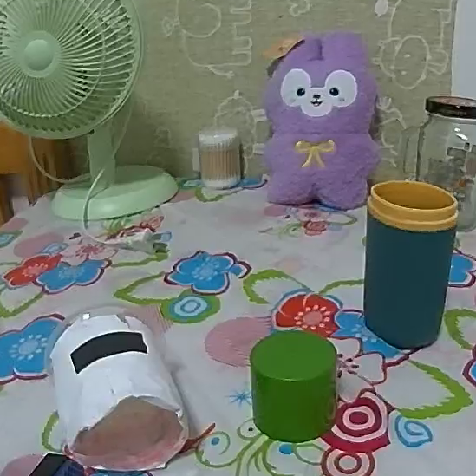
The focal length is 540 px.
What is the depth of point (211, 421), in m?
0.32
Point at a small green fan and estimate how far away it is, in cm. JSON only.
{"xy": [59, 35], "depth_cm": 46.6}
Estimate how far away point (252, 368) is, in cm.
29.6
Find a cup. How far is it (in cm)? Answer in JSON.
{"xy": [410, 231], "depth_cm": 33.6}
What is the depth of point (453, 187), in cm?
55.7
